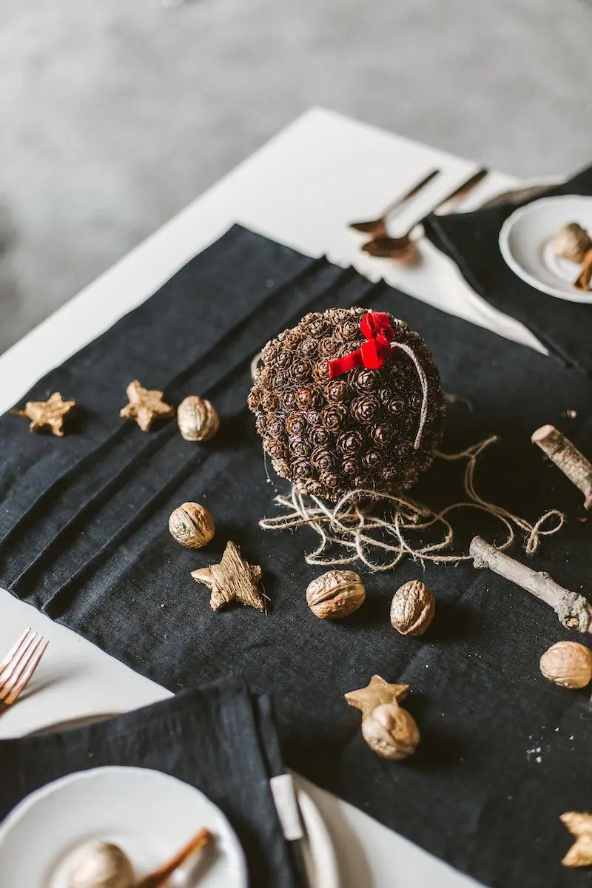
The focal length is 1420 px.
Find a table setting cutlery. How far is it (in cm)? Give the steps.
Location: (405, 240)
Endpoints: (374, 256), (488, 170)
Size in pixels = √((488 - 374)² + (256 - 170)²) = 143 px
Actual size ≈ 12.6 cm
Distance from the camera = focal length × actual size / size in pixels = 1420 × 12.6 / 143 = 125.1 cm
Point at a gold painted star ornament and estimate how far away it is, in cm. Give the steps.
Location: (231, 581)
Endpoints: (203, 567), (263, 599)
Size in pixels = √((263 - 203)² + (599 - 567)²) = 68 px
Actual size ≈ 4.9 cm
Distance from the camera = focal length × actual size / size in pixels = 1420 × 4.9 / 68 = 102.3 cm
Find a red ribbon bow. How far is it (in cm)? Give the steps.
Location: (368, 348)
Endpoints: (332, 378), (388, 320)
Size in pixels = √((388 - 332)² + (378 - 320)²) = 81 px
Actual size ≈ 5.5 cm
Distance from the camera = focal length × actual size / size in pixels = 1420 × 5.5 / 81 = 96.4 cm
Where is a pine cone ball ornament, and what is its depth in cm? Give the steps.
Location: (348, 408)
Endpoints: (259, 368), (436, 445)
Size in pixels = √((436 - 259)² + (445 - 368)²) = 193 px
Actual size ≈ 13.5 cm
Distance from the camera = focal length × actual size / size in pixels = 1420 × 13.5 / 193 = 99.3 cm
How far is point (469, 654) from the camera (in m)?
0.966
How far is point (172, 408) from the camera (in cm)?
114.0
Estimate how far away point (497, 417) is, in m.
1.131
